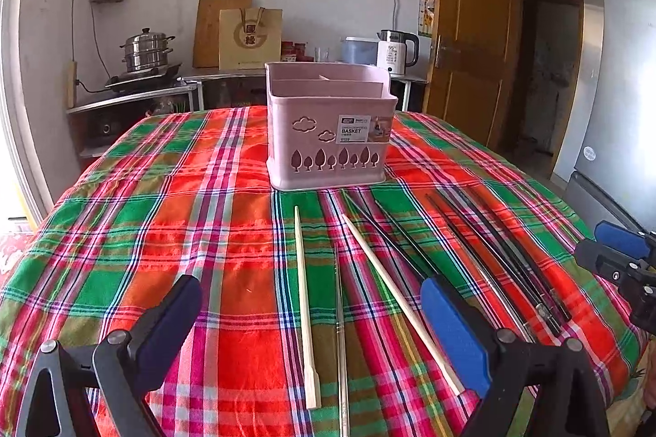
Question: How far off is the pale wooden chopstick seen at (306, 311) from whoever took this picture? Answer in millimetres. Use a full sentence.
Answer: The camera sees the pale wooden chopstick seen at (306, 311) at a depth of 184 millimeters.

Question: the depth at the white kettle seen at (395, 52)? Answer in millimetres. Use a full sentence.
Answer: The distance between the lens and the white kettle seen at (395, 52) is 1169 millimeters.

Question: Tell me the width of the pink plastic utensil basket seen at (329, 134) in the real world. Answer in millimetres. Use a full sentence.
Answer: The breadth of the pink plastic utensil basket seen at (329, 134) is about 144 millimeters.

